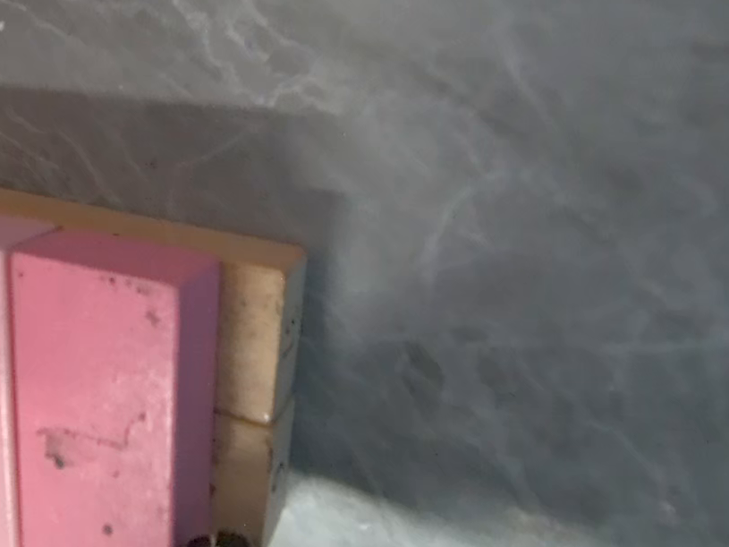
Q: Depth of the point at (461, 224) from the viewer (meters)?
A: 0.098 meters.
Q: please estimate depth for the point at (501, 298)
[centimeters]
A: 10.0 centimeters.
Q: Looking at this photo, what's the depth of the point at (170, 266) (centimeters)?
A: 8.3 centimeters.
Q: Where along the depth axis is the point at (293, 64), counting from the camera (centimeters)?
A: 9.5 centimeters.
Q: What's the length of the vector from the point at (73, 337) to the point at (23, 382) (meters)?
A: 0.013 meters.
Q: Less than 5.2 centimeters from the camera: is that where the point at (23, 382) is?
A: No.
